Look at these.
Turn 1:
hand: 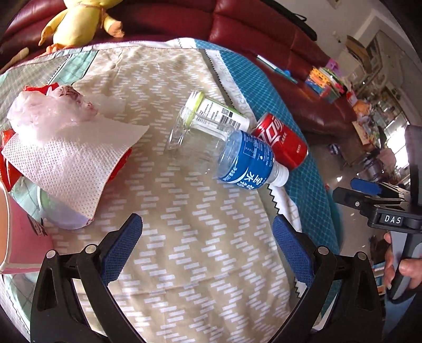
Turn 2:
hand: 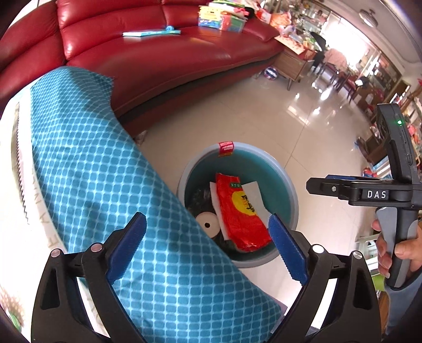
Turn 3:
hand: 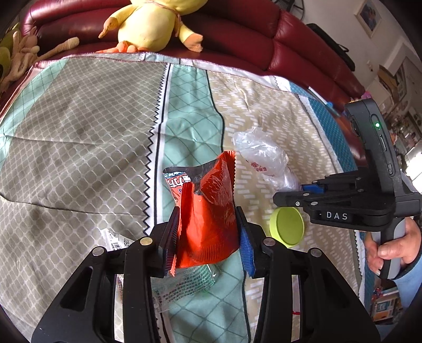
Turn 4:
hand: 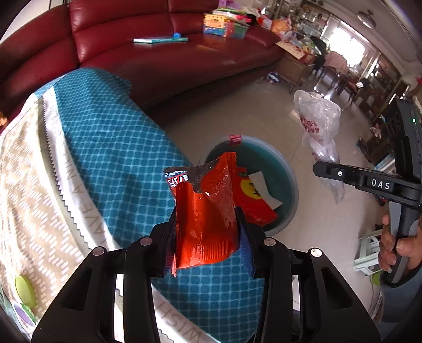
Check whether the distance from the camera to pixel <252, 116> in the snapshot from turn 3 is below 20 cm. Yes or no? No
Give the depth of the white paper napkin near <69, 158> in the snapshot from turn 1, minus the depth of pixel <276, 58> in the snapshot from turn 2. -114.0 cm
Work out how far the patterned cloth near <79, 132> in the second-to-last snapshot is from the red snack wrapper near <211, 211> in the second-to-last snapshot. Around 19.6 cm
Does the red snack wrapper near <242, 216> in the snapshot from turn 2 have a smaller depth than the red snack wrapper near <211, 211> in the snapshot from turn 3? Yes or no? No
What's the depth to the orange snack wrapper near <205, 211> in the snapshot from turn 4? Around 8.6 cm
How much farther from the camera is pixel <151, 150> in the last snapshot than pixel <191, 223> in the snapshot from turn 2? 5.2 cm
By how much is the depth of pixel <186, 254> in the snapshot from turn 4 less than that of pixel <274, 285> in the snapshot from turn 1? 7.1 cm
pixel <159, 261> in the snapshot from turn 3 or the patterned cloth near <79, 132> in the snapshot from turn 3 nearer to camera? Pixel <159, 261> in the snapshot from turn 3
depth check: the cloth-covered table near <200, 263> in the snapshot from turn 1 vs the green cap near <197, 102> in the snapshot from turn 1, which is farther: The green cap
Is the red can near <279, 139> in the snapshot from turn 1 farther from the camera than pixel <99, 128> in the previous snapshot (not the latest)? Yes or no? Yes
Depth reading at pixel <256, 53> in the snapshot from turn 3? Around 70.0 cm
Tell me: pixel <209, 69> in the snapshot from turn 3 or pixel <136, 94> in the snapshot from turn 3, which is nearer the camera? Pixel <136, 94> in the snapshot from turn 3
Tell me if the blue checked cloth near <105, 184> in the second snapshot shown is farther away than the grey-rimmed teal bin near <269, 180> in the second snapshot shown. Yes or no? No
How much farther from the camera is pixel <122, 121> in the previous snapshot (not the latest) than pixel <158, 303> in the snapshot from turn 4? 6.4 cm
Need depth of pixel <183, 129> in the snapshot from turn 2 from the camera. Around 86.9 cm
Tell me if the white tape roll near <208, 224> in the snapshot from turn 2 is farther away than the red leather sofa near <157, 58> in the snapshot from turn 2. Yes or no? No
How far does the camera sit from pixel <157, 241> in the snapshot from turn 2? Around 14.3 cm
